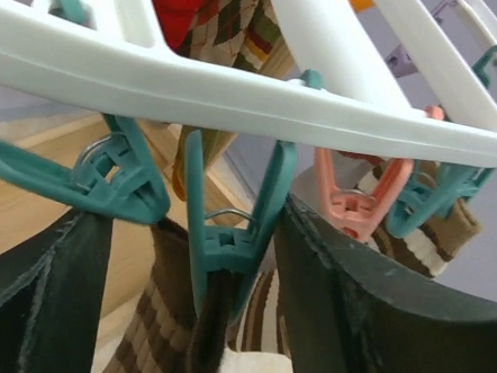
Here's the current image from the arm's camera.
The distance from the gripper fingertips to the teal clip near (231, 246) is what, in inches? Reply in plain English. Straight-line range from the fingertips to the teal clip near (231, 246): 1.1 in.
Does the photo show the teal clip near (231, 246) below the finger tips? Yes.
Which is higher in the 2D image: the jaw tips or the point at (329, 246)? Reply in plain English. The jaw tips are higher in the 2D image.
